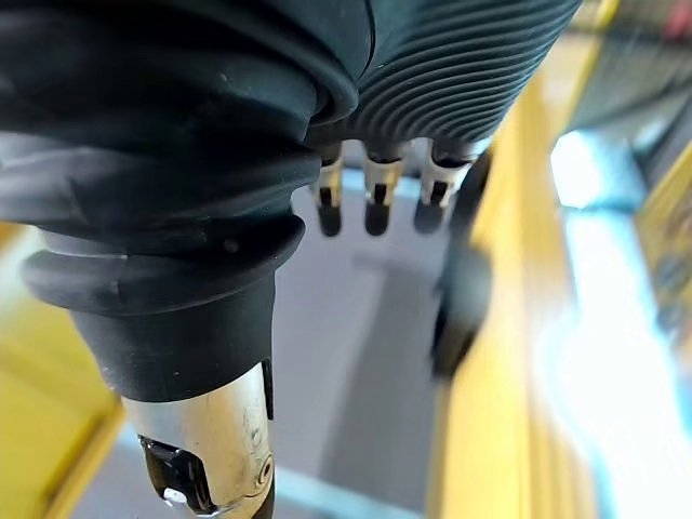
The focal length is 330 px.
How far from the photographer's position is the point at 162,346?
0.216 feet

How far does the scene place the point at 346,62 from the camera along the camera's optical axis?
60mm

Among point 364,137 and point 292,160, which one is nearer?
point 292,160

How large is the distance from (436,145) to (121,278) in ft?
0.331

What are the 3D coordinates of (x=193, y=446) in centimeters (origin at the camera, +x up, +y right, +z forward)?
(-4.3, -3.6, 8.2)

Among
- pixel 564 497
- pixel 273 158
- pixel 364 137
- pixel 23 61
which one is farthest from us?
pixel 564 497

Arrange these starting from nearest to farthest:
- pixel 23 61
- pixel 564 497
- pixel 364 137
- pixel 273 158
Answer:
pixel 23 61, pixel 273 158, pixel 364 137, pixel 564 497

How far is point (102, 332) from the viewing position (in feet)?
0.203

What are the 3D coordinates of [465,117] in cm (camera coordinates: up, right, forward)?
(4.4, 3.7, 9.4)

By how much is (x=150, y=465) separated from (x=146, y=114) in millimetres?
82

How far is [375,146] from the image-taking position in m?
0.120

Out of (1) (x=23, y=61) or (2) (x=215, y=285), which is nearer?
(1) (x=23, y=61)

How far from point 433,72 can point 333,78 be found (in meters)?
0.033

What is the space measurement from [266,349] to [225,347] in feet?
0.046

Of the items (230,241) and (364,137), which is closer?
(230,241)

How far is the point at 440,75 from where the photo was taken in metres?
0.078

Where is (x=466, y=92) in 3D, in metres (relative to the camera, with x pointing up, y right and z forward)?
(0.046, 0.033, 0.084)

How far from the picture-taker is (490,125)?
99 mm

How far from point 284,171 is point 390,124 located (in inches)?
1.86

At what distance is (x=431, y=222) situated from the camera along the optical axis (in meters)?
0.168

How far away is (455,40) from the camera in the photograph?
0.069 m

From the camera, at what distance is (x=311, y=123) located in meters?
0.074

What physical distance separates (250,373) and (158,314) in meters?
0.031
